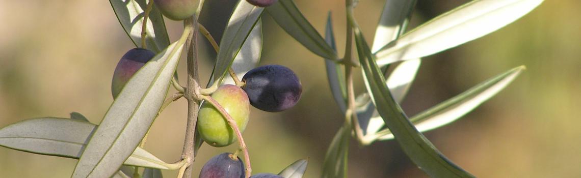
The length of the sunlit leaf seen at 456,104 is what? Report lengths in m. A rough figure will do. Just the number. Answer: 0.07
In this image, is the unripe green olive seen at 218,121 narrower than 0.028 m? Answer: Yes
If you measured straight from the olive stem seen at 216,50 to the sunlit leaf seen at 456,104 with a ruler, what would you get? Report lengths in m. A rough figure will do. Just the number. Answer: 0.12
What's the 3D distance the unripe green olive seen at 218,121 to the purple olive seen at 272,87? Report lengths in m. A rough figure will do. Just the number. Answer: 0.03
Who is nearer to the camera, the olive stem seen at 216,50 or the sunlit leaf seen at 456,104? Answer: olive stem
